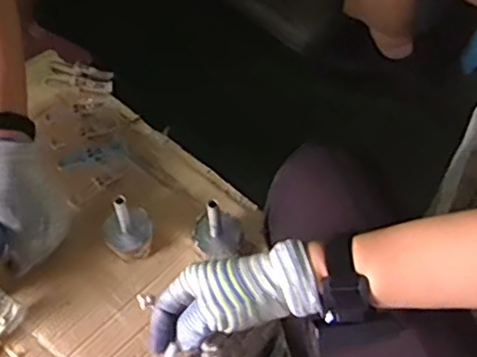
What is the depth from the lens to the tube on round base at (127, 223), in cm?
77.4
